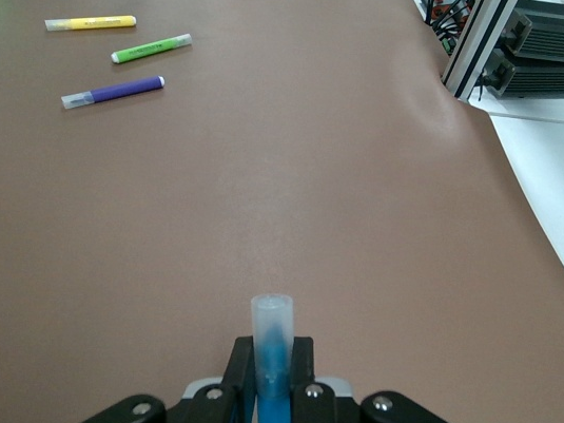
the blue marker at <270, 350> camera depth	5.8 inches.
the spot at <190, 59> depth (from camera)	25.0 inches.
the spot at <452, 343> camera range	14.4 inches.
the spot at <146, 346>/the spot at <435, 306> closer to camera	The spot at <146, 346>.
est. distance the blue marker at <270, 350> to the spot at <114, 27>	27.0 inches.
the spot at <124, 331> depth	13.5 inches.
